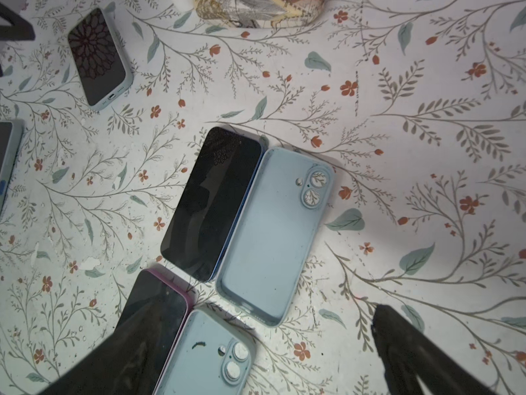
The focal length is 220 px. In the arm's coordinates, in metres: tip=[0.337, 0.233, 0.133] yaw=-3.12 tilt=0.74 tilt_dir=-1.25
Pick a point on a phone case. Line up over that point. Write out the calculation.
Phone case: at (285, 204)
Where the gripper would land: (302, 282)
Offset right in the picture ≈ -0.016 m
Offset up in the picture ≈ 0.069 m
Picture right, in the arm's axes = (cos(yaw), sin(yaw)) = (cos(-3.12), sin(-3.12)) = (-1.000, -0.022)
Picture up, in the arm's axes = (-sin(yaw), cos(yaw)) = (0.022, -1.000)
Move = offset right * picture right + offset up * picture up = -0.016 * (-1.000, -0.022) + 0.069 * (0.022, -1.000) = (0.018, -0.069) m
New position = tip + move = (0.337, 0.233) + (0.018, -0.069) = (0.355, 0.164) m
Distance to move = sqrt(0.018^2 + (-0.069)^2) = 0.071 m
Lined up before moving (within 0.02 m)? 0.071 >= 0.02, so no
